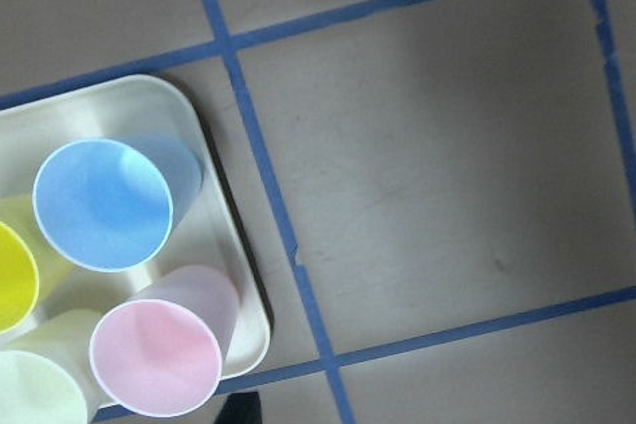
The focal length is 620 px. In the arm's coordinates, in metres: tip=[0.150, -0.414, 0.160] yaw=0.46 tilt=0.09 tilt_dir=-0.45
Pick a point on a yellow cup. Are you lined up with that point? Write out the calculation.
Yellow cup: at (15, 270)
Going straight down, the gripper lands at: (401, 207)
Offset right in the image ≈ -0.226 m
Offset up in the image ≈ -0.025 m
Image right, in the arm's axes = (cos(yaw), sin(yaw)) = (cos(0.46), sin(0.46)) = (0.896, 0.444)
Image up, in the arm's axes = (-sin(yaw), cos(yaw)) = (-0.444, 0.896)
Move = offset right × image right + offset up × image up = -0.226 × (0.896, 0.444) + (-0.025) × (-0.444, 0.896) = (-0.191, -0.123) m
Goal = tip + move = (0.150, -0.414) + (-0.191, -0.123) = (-0.041, -0.537) m
Length of the move = √((-0.191)² + (-0.123)²) = 0.227 m
Lined up (within 0.02 m)? 0.227 ≥ 0.02, so no
